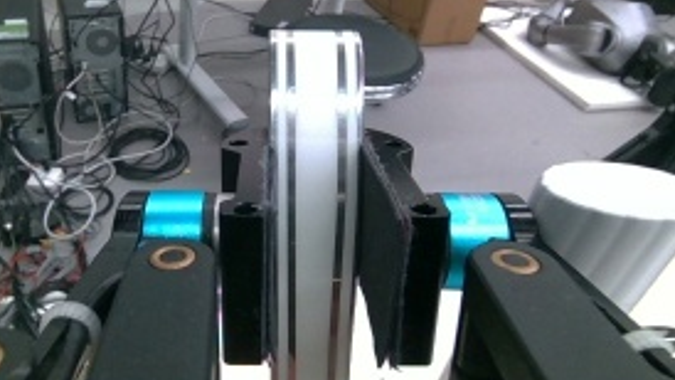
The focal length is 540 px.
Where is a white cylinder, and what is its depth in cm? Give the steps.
Pixel: (619, 213)
Endpoints: (560, 164), (670, 255)
Apparent size = √((670 − 560)² + (255 − 164)²) = 143 px
Physical size ≈ 1.9 cm
Depth = focal length × physical size / apparent size = 540 × 1.9 / 143 = 7.2 cm
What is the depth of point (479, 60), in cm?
224.8
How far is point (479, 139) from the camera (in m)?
1.76
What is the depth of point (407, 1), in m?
2.30
